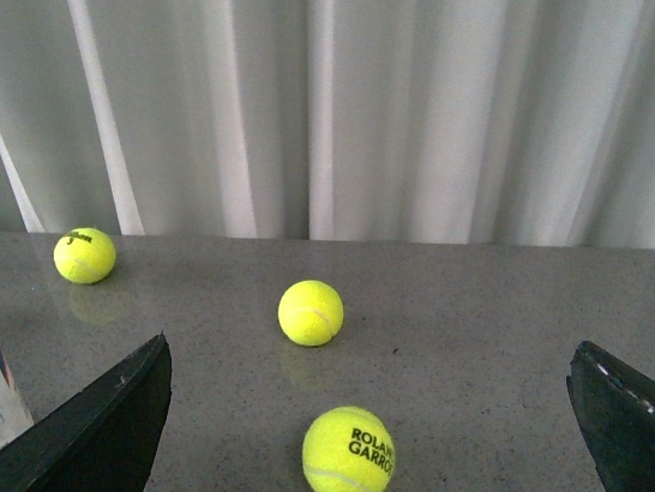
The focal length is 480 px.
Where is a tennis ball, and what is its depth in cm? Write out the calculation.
Pixel: (348, 451)
Edge pixels: (307, 478), (387, 434)
Size in pixels = √((387 − 307)² + (478 − 434)²) = 91 px
Actual size ≈ 6.4 cm
Depth = focal length × actual size / size in pixels = 480 × 6.4 / 91 = 33.8 cm
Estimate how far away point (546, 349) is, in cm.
50.5
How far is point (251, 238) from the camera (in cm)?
70.7
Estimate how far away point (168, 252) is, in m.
0.670
